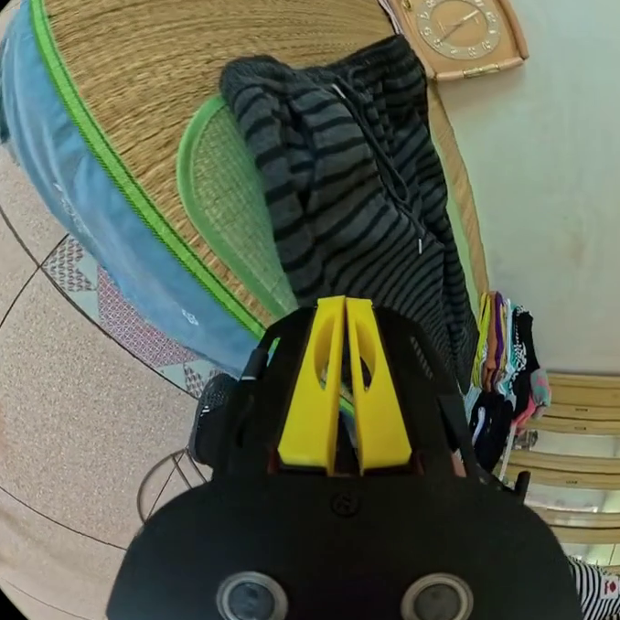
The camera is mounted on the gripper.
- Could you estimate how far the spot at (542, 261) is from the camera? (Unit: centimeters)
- About 107.4 centimeters from the camera.
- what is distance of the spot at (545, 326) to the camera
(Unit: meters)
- Maybe 1.376 meters.
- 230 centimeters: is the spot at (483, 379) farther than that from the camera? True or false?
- false
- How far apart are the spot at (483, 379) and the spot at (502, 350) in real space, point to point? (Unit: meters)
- Estimated: 0.204 meters.
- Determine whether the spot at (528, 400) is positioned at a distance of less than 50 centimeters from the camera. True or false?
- false
